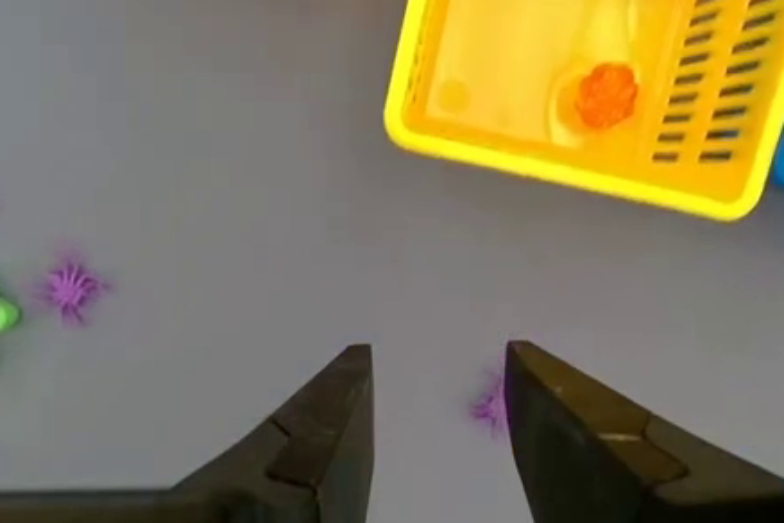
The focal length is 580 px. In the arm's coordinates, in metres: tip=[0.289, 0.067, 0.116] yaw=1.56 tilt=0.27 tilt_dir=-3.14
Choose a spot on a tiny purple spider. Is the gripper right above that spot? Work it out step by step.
Tiny purple spider: pixel (487, 409)
Going straight down, the gripper lands at: (407, 302)
Offset right in the image ≈ 0.033 m
Offset up in the image ≈ -0.044 m
Image right, in the arm's axes = (cos(yaw), sin(yaw)) = (cos(1.56), sin(1.56)) = (0.011, 1.000)
Image up, in the arm's axes = (-sin(yaw), cos(yaw)) = (-1.000, 0.011)
Move = offset right * image right + offset up * image up = 0.033 * (0.011, 1.000) + (-0.044) * (-1.000, 0.011) = (0.044, 0.033) m
New position = tip + move = (0.289, 0.067) + (0.044, 0.033) = (0.333, 0.100) m
Length of the move = sqrt(0.044^2 + 0.033^2) = 0.055 m
Lined up (within 0.02 m)? 0.055 >= 0.02, so no
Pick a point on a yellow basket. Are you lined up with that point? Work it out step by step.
Yellow basket: pixel (516, 22)
Going straight down, the gripper lands at: (407, 302)
Offset right in the image ≈ 0.039 m
Offset up in the image ≈ 0.103 m
Image right, in the arm's axes = (cos(yaw), sin(yaw)) = (cos(1.56), sin(1.56)) = (0.011, 1.000)
Image up, in the arm's axes = (-sin(yaw), cos(yaw)) = (-1.000, 0.011)
Move = offset right * image right + offset up * image up = 0.039 * (0.011, 1.000) + 0.103 * (-1.000, 0.011) = (-0.103, 0.040) m
New position = tip + move = (0.289, 0.067) + (-0.103, 0.040) = (0.186, 0.107) m
Length of the move = sqrt((-0.103)^2 + 0.040^2) = 0.110 m
Lined up (within 0.02 m)? 0.110 >= 0.02, so no
